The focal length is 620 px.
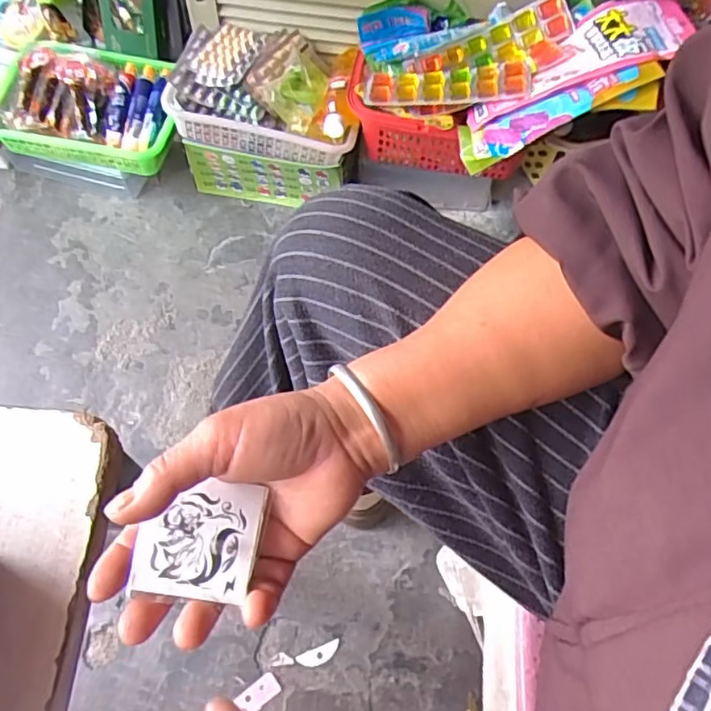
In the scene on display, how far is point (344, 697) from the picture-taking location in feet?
2.266

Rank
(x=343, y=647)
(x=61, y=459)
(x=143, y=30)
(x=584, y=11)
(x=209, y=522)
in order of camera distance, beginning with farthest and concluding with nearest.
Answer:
(x=143, y=30) > (x=584, y=11) > (x=343, y=647) > (x=61, y=459) > (x=209, y=522)

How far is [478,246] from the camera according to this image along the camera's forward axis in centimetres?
38.2

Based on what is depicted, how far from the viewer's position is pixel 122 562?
0.953 feet

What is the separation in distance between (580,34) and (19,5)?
839 mm

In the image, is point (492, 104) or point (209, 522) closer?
point (209, 522)

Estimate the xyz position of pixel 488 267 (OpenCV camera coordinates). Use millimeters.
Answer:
(74, -49, 343)

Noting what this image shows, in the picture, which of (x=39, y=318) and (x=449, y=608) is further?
(x=39, y=318)

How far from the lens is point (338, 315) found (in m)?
0.379

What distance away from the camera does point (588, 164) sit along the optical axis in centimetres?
30.6

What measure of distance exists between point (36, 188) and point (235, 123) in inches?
14.70

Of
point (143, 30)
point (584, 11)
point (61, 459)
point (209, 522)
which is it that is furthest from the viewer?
point (143, 30)

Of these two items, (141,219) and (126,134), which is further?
(141,219)

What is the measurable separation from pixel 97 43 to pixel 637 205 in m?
0.937

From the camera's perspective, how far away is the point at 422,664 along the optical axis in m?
0.711

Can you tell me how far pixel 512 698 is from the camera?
0.442 metres

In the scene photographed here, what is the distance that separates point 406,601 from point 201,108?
719mm

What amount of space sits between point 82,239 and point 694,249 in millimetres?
885

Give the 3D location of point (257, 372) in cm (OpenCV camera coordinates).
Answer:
(-8.8, 1.5, 54.9)

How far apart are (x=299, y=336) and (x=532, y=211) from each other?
0.527 feet

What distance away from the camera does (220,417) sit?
0.283 meters

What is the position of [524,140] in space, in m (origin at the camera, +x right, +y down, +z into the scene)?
(0.208, -0.265, 0.759)

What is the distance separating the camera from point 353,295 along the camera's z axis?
370mm
